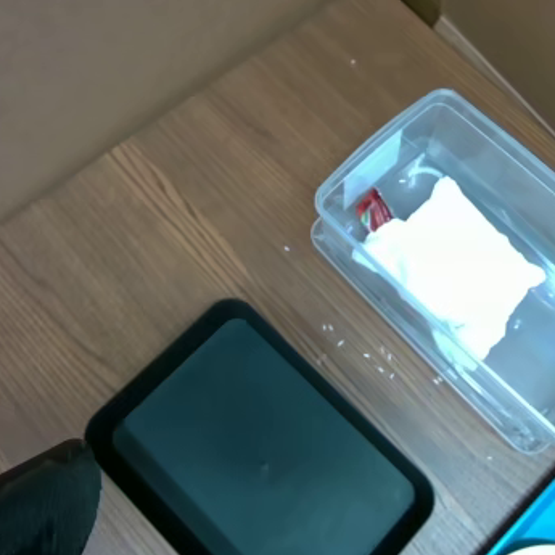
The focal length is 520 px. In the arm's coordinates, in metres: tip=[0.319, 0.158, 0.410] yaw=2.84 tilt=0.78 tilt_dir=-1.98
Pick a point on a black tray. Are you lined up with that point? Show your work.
Black tray: at (272, 485)
Where the gripper would land if lowered straight down: (303, 460)
Offset right in the image ≈ -0.028 m
Offset up in the image ≈ -0.021 m
Image right, in the arm's axes = (cos(yaw), sin(yaw)) = (cos(2.84), sin(2.84)) = (-0.955, 0.297)
Image up, in the arm's axes = (-sin(yaw), cos(yaw)) = (-0.297, -0.955)
Move = offset right × image right + offset up × image up = -0.028 × (-0.955, 0.297) + (-0.021) × (-0.297, -0.955) = (0.033, 0.012) m
New position = tip + move = (0.319, 0.158) + (0.033, 0.012) = (0.352, 0.170) m
Length of the move = √(0.033² + 0.012²) = 0.035 m
Lined up (within 0.02 m)? 0.035 ≥ 0.02, so no
